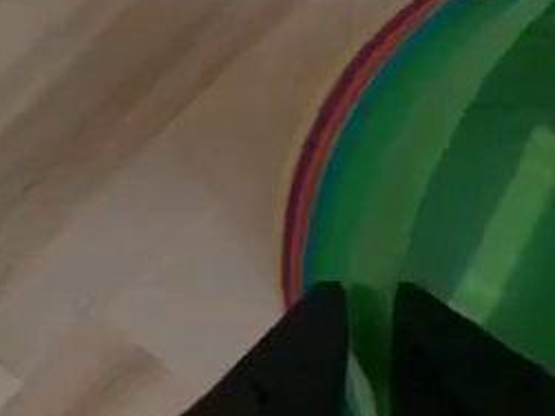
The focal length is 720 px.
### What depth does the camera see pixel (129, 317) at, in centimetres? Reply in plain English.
Along the camera's viewing axis, pixel (129, 317) is 18.5 cm out.

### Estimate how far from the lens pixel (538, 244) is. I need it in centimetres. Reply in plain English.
Pixel (538, 244) sits 16.7 cm from the camera.

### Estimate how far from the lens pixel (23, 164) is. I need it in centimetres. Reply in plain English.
The distance between the camera and pixel (23, 164) comes out to 17.1 cm.

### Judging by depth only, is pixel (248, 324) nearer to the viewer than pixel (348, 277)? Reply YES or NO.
NO

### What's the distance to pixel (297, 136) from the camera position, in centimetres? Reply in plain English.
Pixel (297, 136) sits 18.2 cm from the camera.

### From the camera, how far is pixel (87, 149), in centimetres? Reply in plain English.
The z-distance from the camera to pixel (87, 149) is 17.3 cm.

